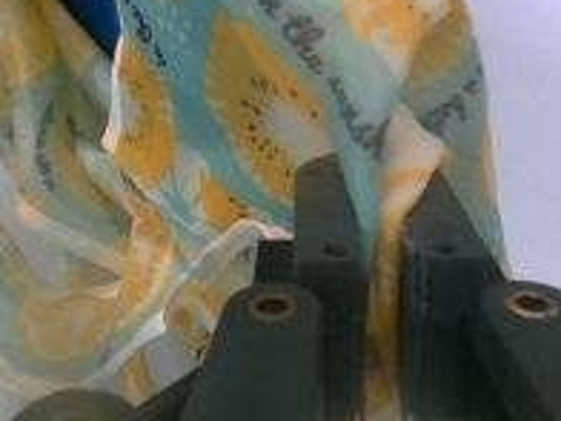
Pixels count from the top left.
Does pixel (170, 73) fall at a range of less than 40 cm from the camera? yes
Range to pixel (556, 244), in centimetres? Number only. 30.8
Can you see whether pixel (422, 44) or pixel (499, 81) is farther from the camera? pixel (499, 81)
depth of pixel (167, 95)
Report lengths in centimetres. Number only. 16.6
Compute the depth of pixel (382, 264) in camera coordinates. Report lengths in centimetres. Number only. 8.7
